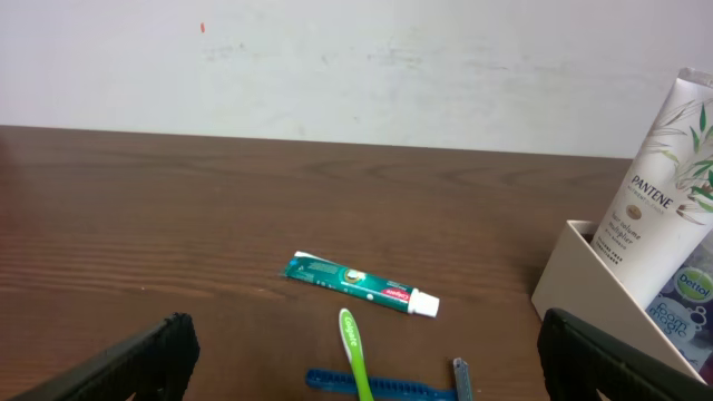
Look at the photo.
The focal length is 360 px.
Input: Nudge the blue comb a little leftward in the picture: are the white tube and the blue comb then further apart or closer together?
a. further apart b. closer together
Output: a
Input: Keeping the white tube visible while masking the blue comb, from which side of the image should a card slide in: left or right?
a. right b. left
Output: b
